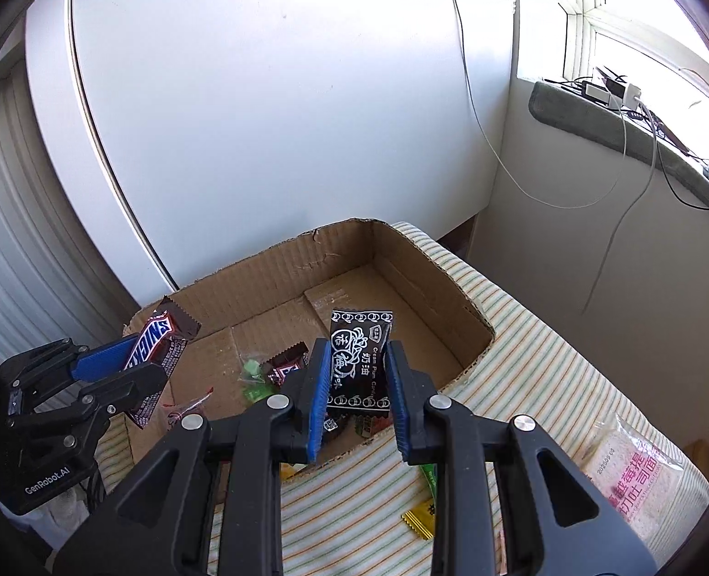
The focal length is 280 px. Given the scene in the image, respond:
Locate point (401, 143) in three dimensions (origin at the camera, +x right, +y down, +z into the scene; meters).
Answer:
(0.059, -0.180, 0.316)

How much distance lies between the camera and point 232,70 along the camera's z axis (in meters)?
0.154

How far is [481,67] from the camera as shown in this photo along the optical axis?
30.5 cm

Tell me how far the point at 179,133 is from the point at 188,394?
0.708 ft

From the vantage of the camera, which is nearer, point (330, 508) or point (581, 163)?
point (330, 508)

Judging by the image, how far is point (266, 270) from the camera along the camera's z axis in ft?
0.793

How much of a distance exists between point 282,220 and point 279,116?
0.353 feet

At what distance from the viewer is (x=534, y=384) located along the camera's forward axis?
0.196 metres

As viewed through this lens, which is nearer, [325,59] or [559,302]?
[325,59]

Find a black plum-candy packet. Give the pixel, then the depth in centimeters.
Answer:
(358,354), 11.7 centimeters

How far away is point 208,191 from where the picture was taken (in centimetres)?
20.8

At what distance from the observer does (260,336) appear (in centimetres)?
24.5

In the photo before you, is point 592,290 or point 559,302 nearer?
point 592,290

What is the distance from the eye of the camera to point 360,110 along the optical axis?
252mm

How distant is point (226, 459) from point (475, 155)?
0.529 meters

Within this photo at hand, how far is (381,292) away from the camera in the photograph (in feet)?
0.886

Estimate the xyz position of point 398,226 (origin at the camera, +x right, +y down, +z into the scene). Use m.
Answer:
(0.054, -0.076, 0.341)

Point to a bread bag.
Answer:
[636, 483]

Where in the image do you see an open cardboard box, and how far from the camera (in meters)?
(425, 261), 0.219 meters

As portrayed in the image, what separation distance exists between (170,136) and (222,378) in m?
0.202
